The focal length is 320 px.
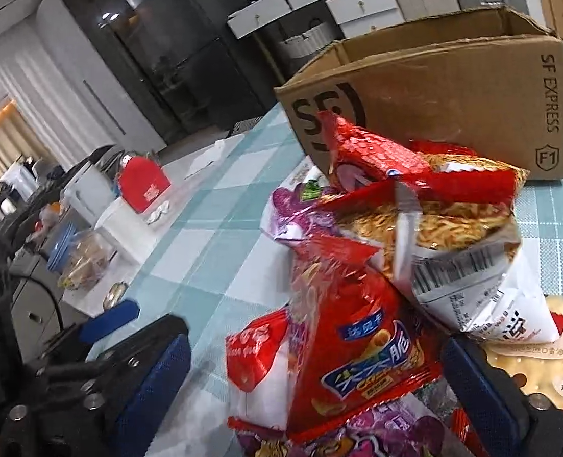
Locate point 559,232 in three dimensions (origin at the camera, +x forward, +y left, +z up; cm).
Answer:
(15.2, -18.9, 0.1)

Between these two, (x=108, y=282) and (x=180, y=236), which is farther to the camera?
(x=108, y=282)

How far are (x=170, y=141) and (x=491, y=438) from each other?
3.479 m

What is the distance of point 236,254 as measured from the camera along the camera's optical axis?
1.030 ft

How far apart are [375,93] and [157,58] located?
2794mm

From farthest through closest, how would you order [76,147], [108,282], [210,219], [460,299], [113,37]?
[76,147] → [113,37] → [108,282] → [210,219] → [460,299]

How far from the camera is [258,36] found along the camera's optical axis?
75.93 inches

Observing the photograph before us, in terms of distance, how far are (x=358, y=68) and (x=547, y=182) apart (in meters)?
0.175

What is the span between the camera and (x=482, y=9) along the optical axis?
0.219 meters

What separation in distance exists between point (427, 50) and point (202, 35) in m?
2.342

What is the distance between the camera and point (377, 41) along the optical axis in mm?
303

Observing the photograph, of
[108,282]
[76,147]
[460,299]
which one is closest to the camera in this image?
[460,299]

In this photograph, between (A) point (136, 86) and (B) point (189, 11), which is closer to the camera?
(B) point (189, 11)

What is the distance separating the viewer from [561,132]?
5.72 inches

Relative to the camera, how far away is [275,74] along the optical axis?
223.5 cm

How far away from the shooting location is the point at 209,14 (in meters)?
1.810

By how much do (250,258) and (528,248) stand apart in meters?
0.236

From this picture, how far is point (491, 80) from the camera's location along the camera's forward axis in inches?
5.88

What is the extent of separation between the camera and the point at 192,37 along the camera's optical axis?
200.3cm

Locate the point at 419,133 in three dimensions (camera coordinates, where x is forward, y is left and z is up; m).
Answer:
(0.202, -0.098, 0.070)

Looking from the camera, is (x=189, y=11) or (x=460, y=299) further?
(x=189, y=11)

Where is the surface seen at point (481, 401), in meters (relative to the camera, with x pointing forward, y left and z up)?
(0.067, -0.057, -0.050)

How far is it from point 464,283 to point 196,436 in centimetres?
20.2
